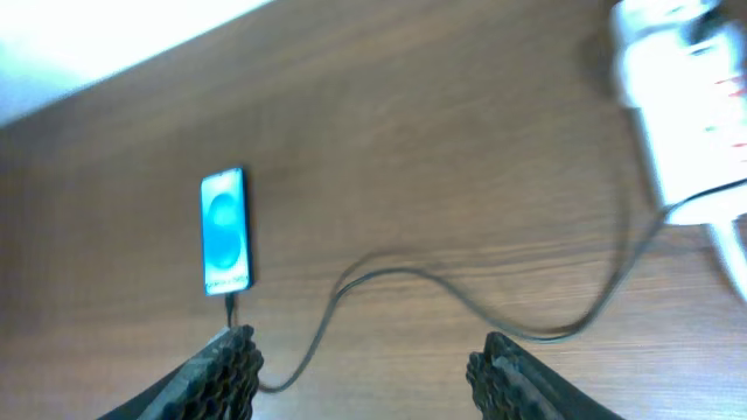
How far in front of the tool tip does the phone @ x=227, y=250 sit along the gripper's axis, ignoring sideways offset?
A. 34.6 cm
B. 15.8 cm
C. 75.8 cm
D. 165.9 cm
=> A.
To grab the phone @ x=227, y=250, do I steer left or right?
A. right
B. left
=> B.
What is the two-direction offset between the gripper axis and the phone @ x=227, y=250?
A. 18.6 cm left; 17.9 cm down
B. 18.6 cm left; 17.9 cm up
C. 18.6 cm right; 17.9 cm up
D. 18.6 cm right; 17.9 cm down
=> A.
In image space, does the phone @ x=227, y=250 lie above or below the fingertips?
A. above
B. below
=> A.
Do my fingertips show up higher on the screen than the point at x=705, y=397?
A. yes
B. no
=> A.
